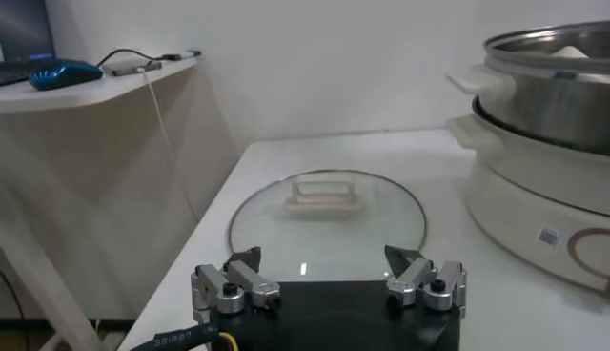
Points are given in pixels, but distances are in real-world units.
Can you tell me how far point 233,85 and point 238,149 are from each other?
16.2 centimetres

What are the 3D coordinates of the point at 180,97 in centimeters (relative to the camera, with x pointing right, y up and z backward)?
(-30.5, 20.3, -76.7)

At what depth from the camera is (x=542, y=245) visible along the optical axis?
1.020 feet

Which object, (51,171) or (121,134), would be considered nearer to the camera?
(121,134)

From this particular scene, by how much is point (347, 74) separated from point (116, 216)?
80.9 cm

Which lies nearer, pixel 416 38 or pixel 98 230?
pixel 416 38

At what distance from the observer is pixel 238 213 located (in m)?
0.501

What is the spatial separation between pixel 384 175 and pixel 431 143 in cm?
16.6

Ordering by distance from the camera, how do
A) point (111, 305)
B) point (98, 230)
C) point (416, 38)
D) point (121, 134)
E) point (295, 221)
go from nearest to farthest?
1. point (295, 221)
2. point (416, 38)
3. point (121, 134)
4. point (98, 230)
5. point (111, 305)

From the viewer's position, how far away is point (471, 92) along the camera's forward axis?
0.307 m

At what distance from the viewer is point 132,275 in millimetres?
1091

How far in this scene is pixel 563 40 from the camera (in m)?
0.415

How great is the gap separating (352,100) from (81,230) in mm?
951

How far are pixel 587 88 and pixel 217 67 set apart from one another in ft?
2.189

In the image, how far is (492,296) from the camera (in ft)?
1.034

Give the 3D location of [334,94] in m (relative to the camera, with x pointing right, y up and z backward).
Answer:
(0.066, 0.196, -0.721)

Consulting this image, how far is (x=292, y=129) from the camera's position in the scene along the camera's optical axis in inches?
30.35

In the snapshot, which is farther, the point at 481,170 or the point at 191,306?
the point at 481,170

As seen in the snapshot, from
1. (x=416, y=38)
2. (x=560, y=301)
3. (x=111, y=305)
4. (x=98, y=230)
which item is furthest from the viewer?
(x=111, y=305)

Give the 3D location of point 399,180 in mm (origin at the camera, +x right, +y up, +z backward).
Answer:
(162, 0, -537)

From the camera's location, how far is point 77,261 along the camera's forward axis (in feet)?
3.582

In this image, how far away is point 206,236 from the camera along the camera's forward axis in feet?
1.497

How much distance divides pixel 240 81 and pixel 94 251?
79.9 cm
